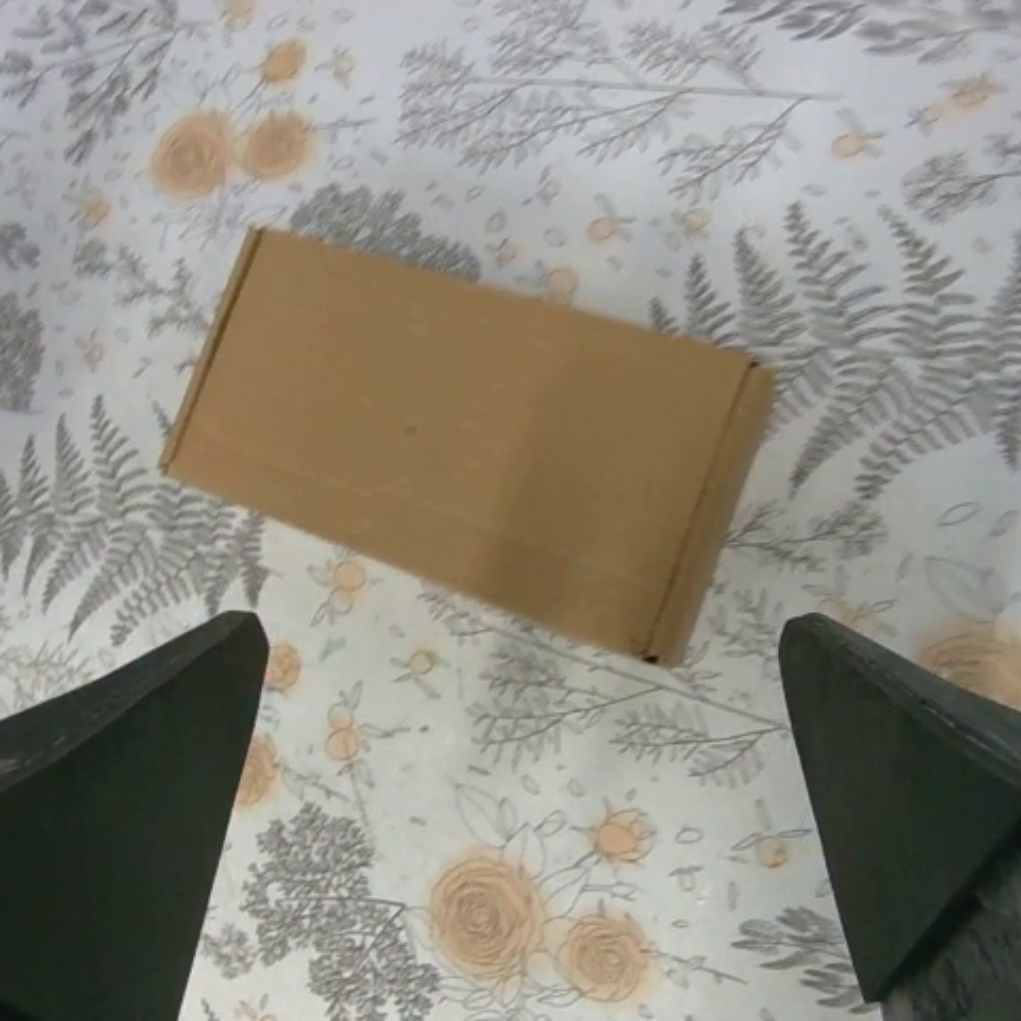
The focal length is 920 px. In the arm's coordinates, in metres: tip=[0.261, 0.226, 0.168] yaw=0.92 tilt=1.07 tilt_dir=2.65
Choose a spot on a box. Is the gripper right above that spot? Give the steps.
Box: at (500, 437)
Where the gripper would land: (642, 654)
Offset right in the picture ≈ -0.040 m
Offset up in the picture ≈ 0.066 m
Picture right, in the arm's axes = (cos(yaw), sin(yaw)) = (cos(0.92), sin(0.92)) = (0.606, 0.796)
Picture up, in the arm's axes = (-sin(yaw), cos(yaw)) = (-0.796, 0.606)
Move = offset right × picture right + offset up × picture up = -0.040 × (0.606, 0.796) + 0.066 × (-0.796, 0.606) = (-0.077, 0.008) m
New position = tip + move = (0.261, 0.226) + (-0.077, 0.008) = (0.184, 0.234) m
Length of the move = √((-0.077)² + 0.008²) = 0.077 m
Lined up (within 0.02 m)? 0.077 ≥ 0.02, so no
